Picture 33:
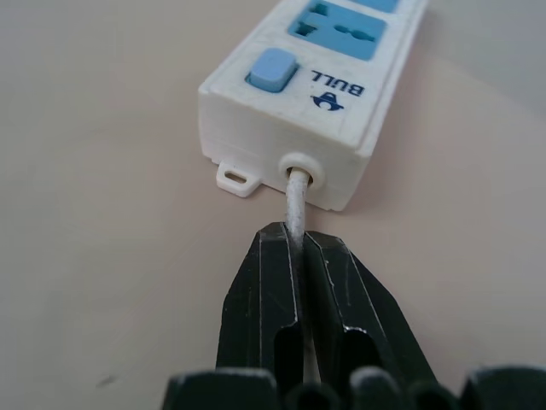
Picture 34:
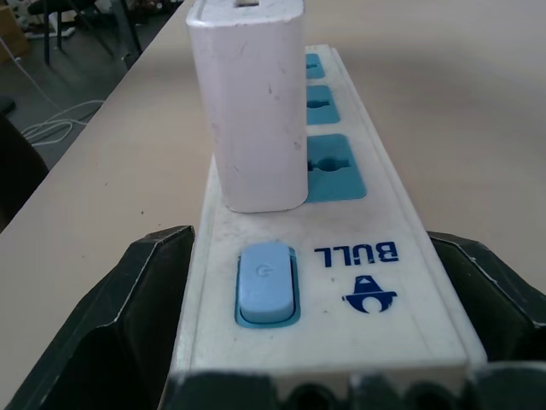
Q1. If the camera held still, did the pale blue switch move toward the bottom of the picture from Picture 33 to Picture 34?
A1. yes

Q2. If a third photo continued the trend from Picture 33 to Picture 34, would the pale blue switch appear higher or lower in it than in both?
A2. lower

